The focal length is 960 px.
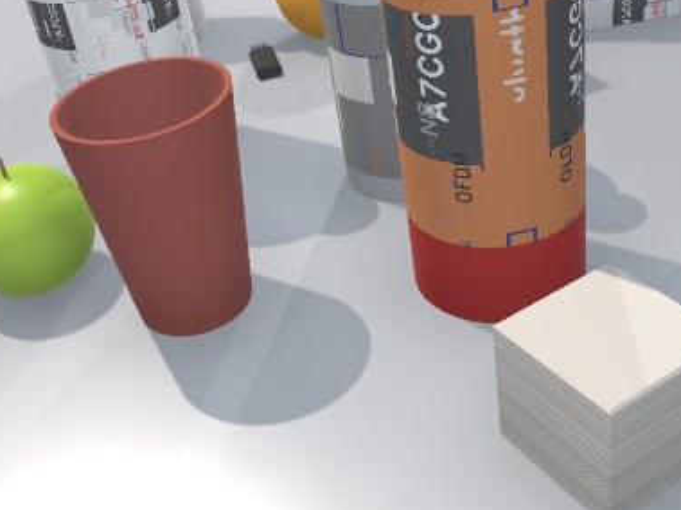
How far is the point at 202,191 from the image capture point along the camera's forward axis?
39.1 centimetres

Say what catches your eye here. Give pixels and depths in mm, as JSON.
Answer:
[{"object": "cup", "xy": [164, 185], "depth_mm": 380}, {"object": "plug", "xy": [265, 61], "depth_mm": 650}, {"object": "block", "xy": [613, 390], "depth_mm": 305}]

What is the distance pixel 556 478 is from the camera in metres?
0.345

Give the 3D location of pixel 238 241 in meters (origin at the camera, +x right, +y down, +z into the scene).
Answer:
(-0.046, -0.006, 0.425)

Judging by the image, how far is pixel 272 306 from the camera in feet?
1.466

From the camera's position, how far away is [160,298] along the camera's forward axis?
422mm

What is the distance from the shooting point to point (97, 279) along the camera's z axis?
1.585 ft

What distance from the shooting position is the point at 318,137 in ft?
1.875

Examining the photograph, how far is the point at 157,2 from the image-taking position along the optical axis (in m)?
0.508

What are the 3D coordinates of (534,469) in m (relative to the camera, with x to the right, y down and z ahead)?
(0.068, 0.075, 0.352)

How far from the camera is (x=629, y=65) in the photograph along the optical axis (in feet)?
1.934
